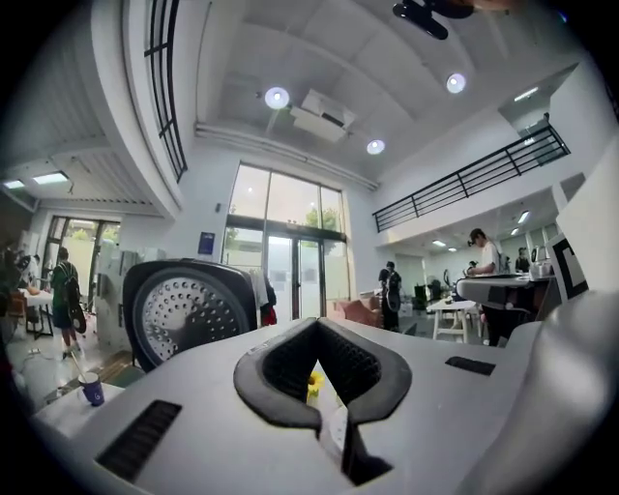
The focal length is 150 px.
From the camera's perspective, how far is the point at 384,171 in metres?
4.89

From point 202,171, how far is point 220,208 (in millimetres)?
1091

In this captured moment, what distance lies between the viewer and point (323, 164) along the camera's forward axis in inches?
167.21

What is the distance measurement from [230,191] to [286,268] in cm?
228.2

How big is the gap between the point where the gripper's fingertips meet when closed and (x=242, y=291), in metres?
0.17

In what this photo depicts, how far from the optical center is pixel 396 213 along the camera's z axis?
450.3cm

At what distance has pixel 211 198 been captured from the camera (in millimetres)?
2776

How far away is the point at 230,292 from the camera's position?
22.0cm

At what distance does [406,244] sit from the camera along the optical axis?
4.57 m

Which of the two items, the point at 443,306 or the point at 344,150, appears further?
the point at 344,150

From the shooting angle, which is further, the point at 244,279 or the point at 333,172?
the point at 333,172

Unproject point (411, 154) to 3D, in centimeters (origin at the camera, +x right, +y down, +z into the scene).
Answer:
(320.8, -307.9, 386.7)

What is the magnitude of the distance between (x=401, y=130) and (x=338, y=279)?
5.19 m

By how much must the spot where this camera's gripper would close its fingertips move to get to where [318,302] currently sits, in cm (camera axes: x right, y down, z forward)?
(10.3, 141.3, 365.0)

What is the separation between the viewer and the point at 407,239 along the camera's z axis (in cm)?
411.0

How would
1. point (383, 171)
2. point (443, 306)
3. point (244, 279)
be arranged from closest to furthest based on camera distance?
point (244, 279) → point (443, 306) → point (383, 171)

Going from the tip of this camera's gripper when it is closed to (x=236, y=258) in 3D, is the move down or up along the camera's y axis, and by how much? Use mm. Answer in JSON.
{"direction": "down", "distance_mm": 203}

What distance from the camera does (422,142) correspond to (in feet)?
11.28

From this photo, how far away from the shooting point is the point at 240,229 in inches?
125.14

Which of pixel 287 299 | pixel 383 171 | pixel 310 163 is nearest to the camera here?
pixel 287 299

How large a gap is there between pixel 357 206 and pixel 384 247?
1777 mm

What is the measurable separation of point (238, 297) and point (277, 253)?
339.7cm

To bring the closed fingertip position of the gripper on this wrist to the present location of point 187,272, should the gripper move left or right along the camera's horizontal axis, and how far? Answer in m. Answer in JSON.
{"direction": "left", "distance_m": 0.221}

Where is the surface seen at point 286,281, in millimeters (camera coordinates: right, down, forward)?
(-673, 849, 3483)

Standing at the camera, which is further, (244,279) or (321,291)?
(321,291)

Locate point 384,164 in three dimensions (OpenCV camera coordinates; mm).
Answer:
(2629, -3099, 4813)

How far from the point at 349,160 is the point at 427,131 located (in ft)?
9.54
